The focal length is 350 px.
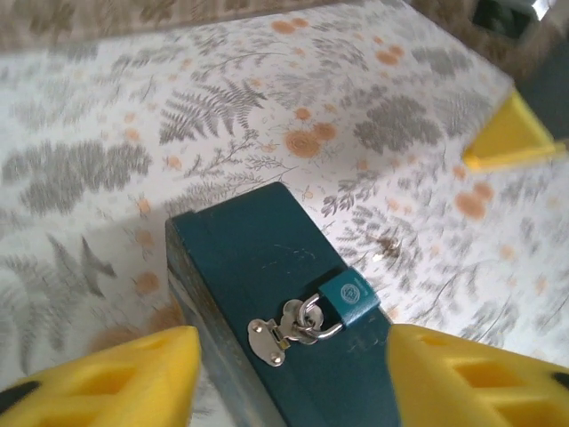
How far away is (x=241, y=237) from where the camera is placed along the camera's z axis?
0.19 meters

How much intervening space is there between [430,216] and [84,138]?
1.290ft

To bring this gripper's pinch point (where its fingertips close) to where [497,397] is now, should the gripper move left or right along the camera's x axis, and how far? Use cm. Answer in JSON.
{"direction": "right", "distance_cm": 3.3}

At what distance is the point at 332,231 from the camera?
364 millimetres

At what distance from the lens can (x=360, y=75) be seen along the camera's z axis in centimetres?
55.1

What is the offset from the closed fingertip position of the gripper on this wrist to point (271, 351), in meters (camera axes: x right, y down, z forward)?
(-0.007, 0.027, 0.062)

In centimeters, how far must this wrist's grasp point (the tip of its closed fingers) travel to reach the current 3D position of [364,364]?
8.8

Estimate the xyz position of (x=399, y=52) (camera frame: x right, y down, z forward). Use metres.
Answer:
(0.211, -0.289, 0.624)

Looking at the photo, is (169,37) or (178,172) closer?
(178,172)

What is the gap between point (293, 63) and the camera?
1.733 ft

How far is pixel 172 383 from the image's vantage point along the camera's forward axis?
3.07 inches

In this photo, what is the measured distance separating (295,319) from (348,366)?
0.106ft

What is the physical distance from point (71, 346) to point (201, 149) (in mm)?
227

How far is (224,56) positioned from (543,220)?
487mm

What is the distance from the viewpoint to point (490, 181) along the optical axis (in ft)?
1.54

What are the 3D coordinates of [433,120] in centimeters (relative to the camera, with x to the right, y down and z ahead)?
(22.8, -14.1, 52.4)

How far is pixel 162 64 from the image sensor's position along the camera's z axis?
1.502ft

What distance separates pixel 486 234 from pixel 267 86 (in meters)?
0.34

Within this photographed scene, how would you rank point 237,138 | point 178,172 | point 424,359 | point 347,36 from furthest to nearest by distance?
point 347,36
point 237,138
point 178,172
point 424,359

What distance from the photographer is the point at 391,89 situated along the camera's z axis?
0.55m

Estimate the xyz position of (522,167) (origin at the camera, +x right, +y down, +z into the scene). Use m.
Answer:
(0.351, -0.067, 0.505)

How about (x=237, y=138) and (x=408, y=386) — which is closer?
(x=408, y=386)

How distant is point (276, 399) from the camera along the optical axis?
0.478 ft

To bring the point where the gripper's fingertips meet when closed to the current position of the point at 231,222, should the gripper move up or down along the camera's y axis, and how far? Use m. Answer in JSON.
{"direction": "up", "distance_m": 0.029}

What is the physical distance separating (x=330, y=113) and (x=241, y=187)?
0.19 meters

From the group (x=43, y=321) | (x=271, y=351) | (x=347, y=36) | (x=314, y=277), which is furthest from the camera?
(x=347, y=36)

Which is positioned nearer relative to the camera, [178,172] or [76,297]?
[76,297]
